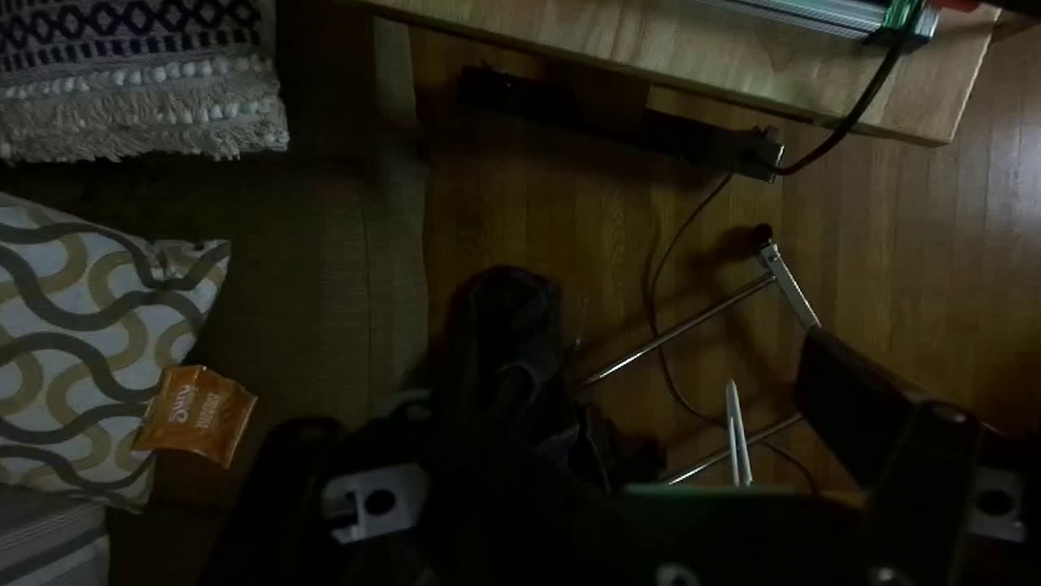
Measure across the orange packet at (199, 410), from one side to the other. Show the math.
Physical size ~ 13.0 cm
Edge pixels: (183, 449), (215, 373)
Size in pixels = sqrt((215 - 183)**2 + (449 - 373)**2) = 82 px
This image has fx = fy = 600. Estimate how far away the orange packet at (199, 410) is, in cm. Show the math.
Depth = focal length * physical size / size in pixels = 600 * 13.0 / 82 = 95.1 cm
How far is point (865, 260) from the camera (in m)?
1.18
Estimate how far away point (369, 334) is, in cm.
93.3
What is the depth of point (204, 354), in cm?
91.9
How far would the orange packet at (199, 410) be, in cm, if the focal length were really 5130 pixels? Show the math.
Depth = focal length * physical size / size in pixels = 5130 * 13.0 / 82 = 813.3 cm
